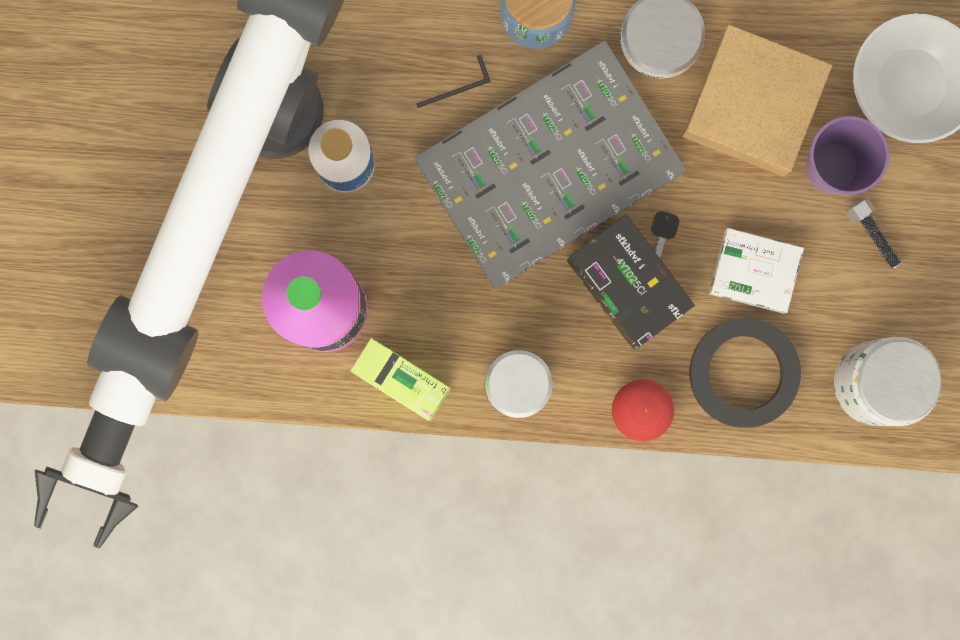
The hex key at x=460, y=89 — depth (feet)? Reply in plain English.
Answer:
Around 7.8ft.
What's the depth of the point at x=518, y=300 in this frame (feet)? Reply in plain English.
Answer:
About 7.8ft.
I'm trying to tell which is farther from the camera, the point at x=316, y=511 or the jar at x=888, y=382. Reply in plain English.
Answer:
I think the point at x=316, y=511.
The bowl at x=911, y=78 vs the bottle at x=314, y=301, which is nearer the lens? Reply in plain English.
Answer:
The bottle is nearer the lens.
